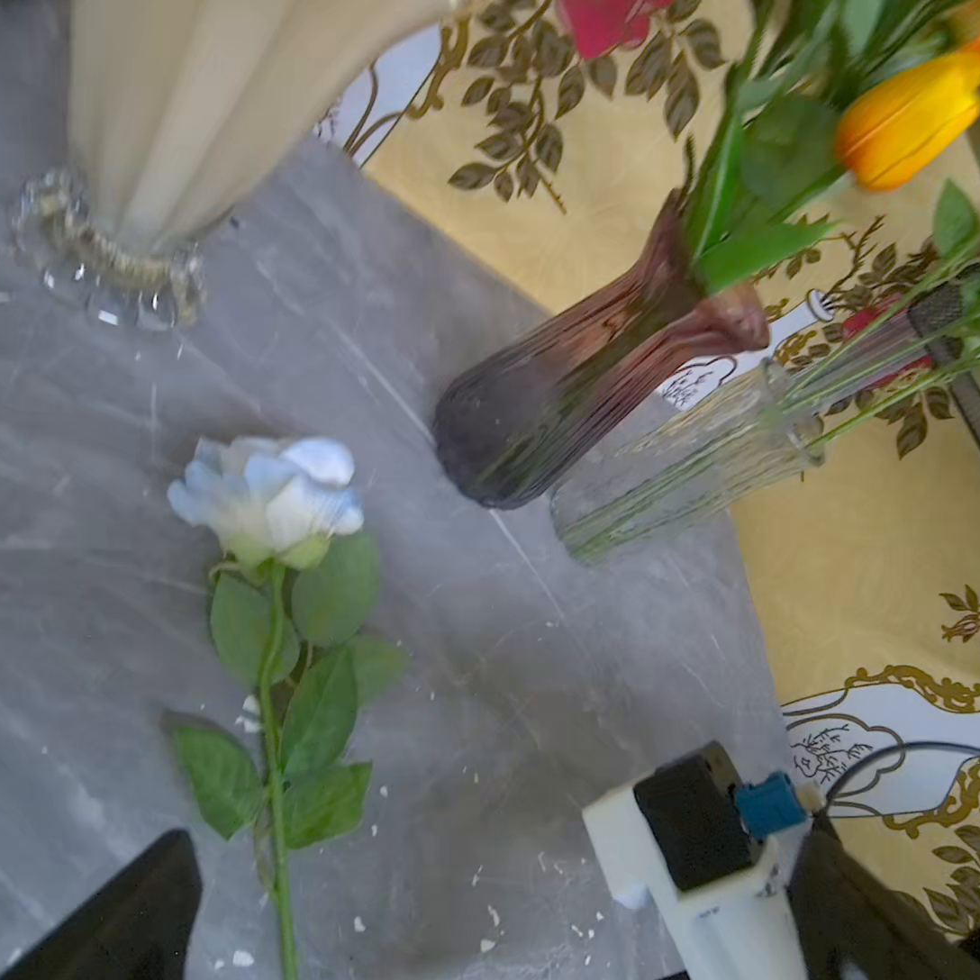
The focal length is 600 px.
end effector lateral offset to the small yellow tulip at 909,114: Right: 15.3 cm.
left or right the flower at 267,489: Left.
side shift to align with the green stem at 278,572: Left: 10.3 cm.
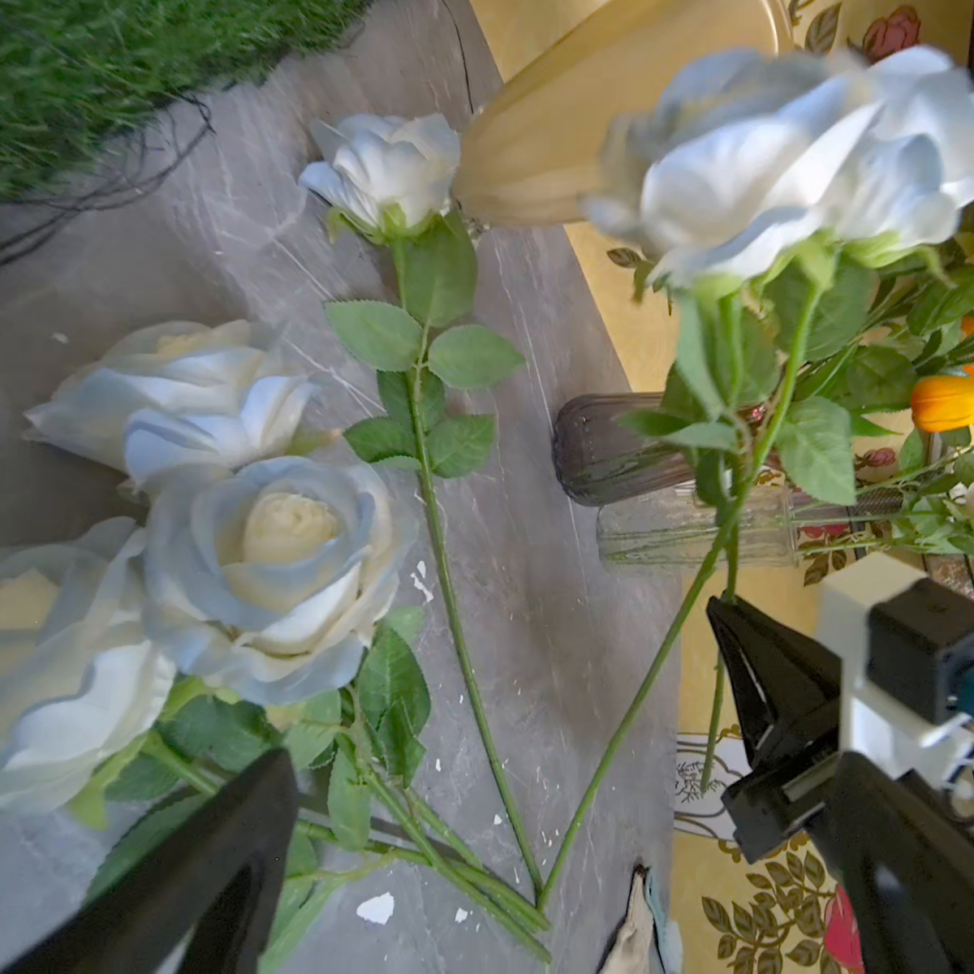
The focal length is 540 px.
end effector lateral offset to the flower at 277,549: Left: 8.2 cm.
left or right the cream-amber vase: Right.
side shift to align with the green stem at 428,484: Left: 7.8 cm.
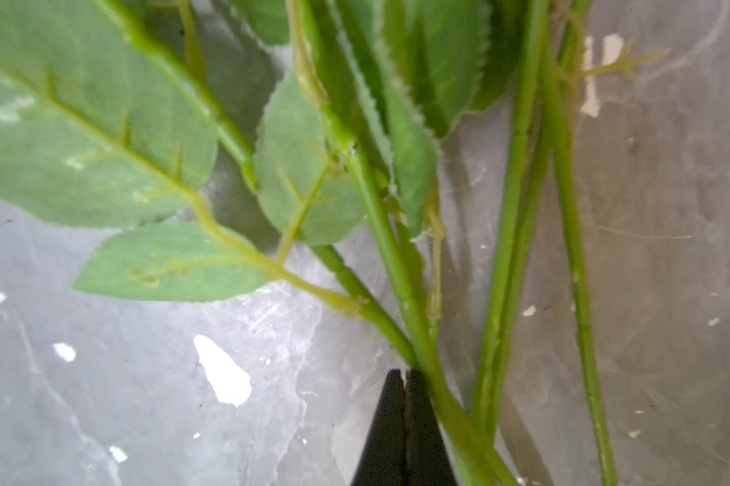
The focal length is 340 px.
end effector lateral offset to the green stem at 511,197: Right: 3.6 cm.
